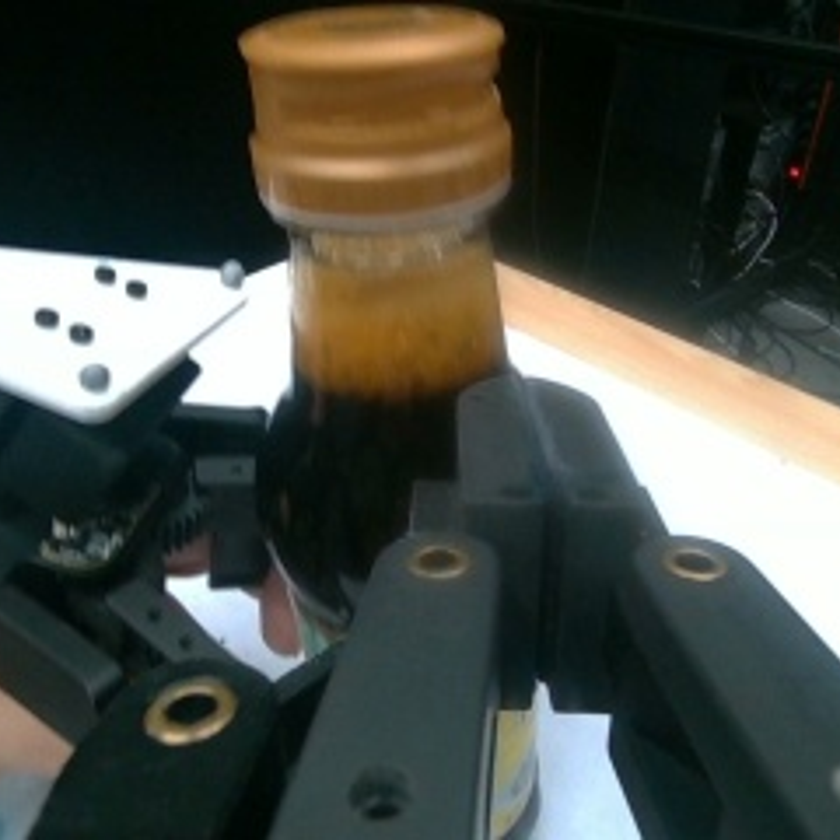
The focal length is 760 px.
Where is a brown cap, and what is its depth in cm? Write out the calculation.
Position in the image: (383, 145)
Opposite edges: (258, 121), (499, 104)
Apparent size = sqrt((499 - 258)**2 + (121 - 104)**2) = 242 px
Actual size ~ 3.7 cm
Distance = focal length * actual size / apparent size = 760 * 3.7 / 242 = 11.6 cm
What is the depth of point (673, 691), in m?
0.062
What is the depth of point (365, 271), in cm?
12.2
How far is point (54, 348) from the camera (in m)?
0.140
